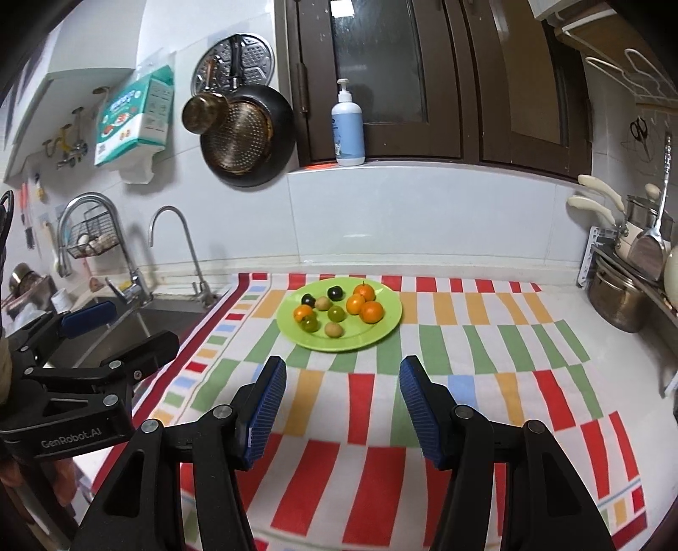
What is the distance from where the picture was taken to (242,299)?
0.552m

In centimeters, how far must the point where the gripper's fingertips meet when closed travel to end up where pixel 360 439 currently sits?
18.4

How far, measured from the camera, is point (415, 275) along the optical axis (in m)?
0.545

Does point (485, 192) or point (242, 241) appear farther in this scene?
point (242, 241)

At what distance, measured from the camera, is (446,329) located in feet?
1.344

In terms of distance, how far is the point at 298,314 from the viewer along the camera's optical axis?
0.438 m

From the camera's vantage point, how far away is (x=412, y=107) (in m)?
0.447

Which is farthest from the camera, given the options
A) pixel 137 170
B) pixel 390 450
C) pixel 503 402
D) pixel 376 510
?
pixel 137 170

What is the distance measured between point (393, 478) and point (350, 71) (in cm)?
70.3

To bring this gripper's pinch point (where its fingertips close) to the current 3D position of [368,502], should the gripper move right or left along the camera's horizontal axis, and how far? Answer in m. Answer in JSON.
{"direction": "right", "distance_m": 0.024}

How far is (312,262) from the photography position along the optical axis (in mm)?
582

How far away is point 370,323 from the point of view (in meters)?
0.425

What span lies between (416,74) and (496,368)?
23.17 inches

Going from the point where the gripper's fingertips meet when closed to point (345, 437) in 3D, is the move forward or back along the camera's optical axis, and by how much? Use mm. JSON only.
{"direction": "forward", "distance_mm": 135}

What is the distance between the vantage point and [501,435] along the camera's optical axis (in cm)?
6.5

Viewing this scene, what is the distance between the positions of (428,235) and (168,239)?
0.680 metres

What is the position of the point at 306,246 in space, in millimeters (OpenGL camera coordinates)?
(-81, 100, -568)

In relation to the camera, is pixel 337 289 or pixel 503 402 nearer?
pixel 503 402

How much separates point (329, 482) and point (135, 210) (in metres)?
0.833

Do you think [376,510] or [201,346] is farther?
[201,346]

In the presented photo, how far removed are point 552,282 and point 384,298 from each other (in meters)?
0.434

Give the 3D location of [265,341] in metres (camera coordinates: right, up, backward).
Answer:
(-0.132, -0.084, -0.424)

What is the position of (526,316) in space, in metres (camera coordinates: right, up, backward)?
(0.350, -0.048, -0.409)

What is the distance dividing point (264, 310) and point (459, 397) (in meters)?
0.387

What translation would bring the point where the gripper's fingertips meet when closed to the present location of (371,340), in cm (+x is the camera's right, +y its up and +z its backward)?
(4.1, -3.6, -24.8)

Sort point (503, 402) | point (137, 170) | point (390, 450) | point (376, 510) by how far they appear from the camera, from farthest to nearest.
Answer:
point (137, 170)
point (503, 402)
point (390, 450)
point (376, 510)

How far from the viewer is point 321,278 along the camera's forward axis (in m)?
0.571
